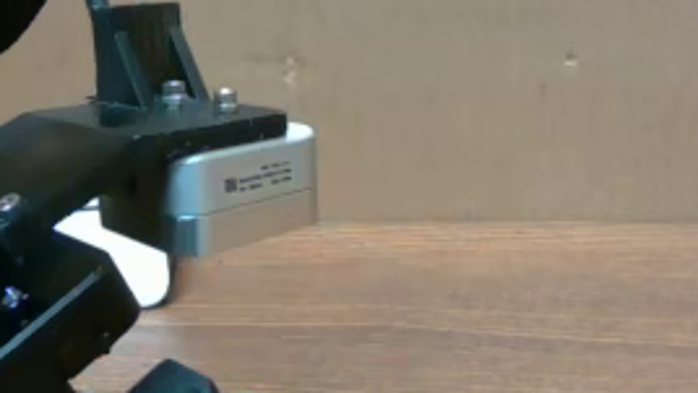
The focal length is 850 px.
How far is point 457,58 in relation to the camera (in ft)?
1.95

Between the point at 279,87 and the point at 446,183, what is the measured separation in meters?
0.14

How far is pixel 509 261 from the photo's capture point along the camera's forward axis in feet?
1.86

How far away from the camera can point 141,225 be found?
18.9cm

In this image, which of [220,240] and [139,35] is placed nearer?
[220,240]

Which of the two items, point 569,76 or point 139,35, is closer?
point 139,35

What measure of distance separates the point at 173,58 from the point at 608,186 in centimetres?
44.9

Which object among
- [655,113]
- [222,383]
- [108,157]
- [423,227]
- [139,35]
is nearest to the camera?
[108,157]

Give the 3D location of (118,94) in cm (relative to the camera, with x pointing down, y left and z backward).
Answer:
(-2.5, 5.8, -20.9)

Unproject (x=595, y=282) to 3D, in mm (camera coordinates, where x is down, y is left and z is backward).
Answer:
(54, -150, -533)

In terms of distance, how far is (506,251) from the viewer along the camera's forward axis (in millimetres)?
586

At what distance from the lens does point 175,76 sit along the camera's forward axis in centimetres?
22.0

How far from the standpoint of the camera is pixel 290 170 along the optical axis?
203 millimetres

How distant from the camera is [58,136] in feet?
0.61

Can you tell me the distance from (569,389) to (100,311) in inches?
13.28

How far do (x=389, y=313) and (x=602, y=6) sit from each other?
9.47 inches

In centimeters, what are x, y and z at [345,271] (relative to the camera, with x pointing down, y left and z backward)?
(5.1, 0.4, -57.2)

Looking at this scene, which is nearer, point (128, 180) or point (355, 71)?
point (128, 180)

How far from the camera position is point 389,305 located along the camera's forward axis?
524mm

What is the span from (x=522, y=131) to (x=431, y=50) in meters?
0.09

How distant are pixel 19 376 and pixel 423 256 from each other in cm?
46.6

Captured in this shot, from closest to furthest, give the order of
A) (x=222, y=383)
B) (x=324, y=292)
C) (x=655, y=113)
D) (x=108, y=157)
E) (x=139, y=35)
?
(x=108, y=157), (x=139, y=35), (x=222, y=383), (x=324, y=292), (x=655, y=113)

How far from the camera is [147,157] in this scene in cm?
18.0
